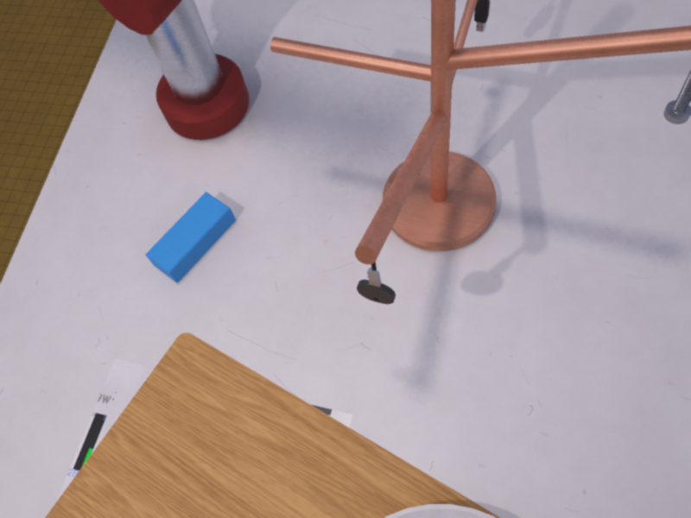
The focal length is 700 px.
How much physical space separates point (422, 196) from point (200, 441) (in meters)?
0.28

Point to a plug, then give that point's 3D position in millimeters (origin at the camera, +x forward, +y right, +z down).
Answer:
(481, 14), at (578, 113, -203)

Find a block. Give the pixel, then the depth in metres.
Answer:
(191, 236), 0.613 metres

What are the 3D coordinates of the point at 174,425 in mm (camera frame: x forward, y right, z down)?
(563, -137, 134)

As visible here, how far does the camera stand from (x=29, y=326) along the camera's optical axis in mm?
617

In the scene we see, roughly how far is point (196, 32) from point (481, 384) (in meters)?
0.38

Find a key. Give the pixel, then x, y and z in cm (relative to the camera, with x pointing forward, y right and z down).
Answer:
(376, 288), at (43.4, 1.9, 1.8)

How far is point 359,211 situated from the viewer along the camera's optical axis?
634 millimetres

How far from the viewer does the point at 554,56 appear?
1.385 ft

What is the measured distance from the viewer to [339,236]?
2.050 feet

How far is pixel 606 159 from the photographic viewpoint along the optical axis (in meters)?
0.63

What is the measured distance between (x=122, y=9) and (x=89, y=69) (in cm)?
133.0

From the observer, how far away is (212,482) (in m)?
0.54

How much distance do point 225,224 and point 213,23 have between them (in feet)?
0.86

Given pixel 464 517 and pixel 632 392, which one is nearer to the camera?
pixel 464 517

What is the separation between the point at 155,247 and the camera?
0.61 metres

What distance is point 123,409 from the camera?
0.57 metres

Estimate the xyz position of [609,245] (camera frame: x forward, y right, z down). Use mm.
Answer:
(593, 224, -11)

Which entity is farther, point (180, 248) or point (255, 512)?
point (180, 248)

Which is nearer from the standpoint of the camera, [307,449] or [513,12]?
[307,449]
